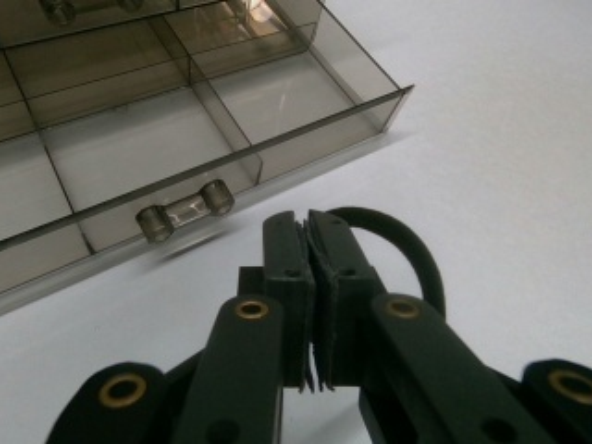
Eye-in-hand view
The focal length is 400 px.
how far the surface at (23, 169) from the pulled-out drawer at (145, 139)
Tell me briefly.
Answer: Measured point to point, the surface at (23, 169) and the pulled-out drawer at (145, 139) are 5.2cm apart.
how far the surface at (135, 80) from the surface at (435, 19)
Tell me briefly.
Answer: Measured point to point, the surface at (135, 80) and the surface at (435, 19) are 20.3cm apart.
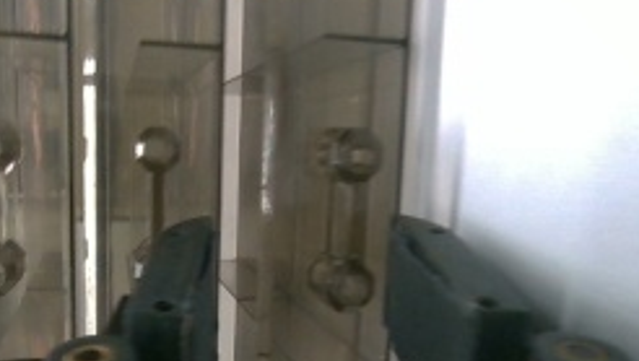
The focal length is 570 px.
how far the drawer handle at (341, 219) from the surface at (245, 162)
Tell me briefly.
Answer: Measured point to point, the drawer handle at (341, 219) and the surface at (245, 162) are 2.2cm apart.
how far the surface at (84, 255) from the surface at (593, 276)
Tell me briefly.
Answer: Measured point to point, the surface at (84, 255) and the surface at (593, 276) are 8.7cm apart.
